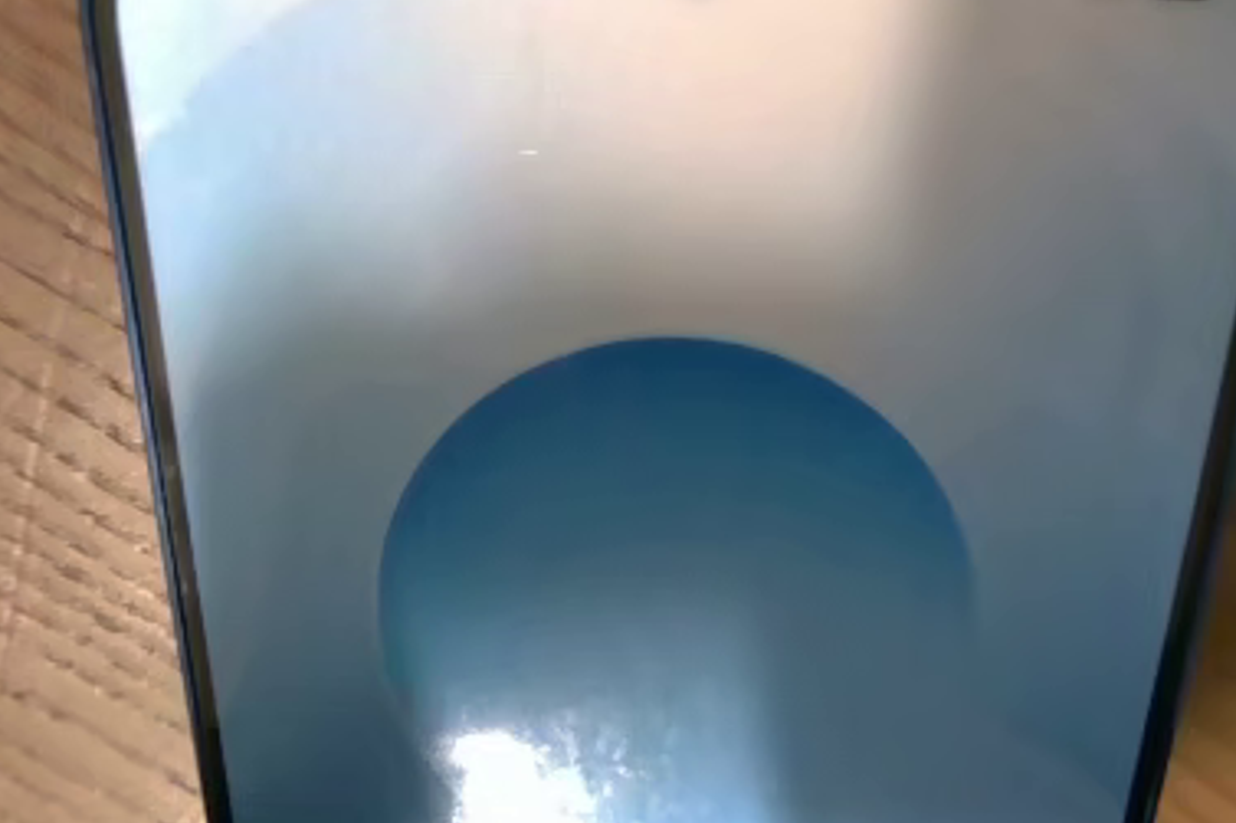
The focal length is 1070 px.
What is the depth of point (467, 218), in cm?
6.7
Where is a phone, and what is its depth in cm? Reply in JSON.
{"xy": [696, 267], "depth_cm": 6.8}
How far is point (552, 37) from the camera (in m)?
0.06
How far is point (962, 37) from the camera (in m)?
0.06
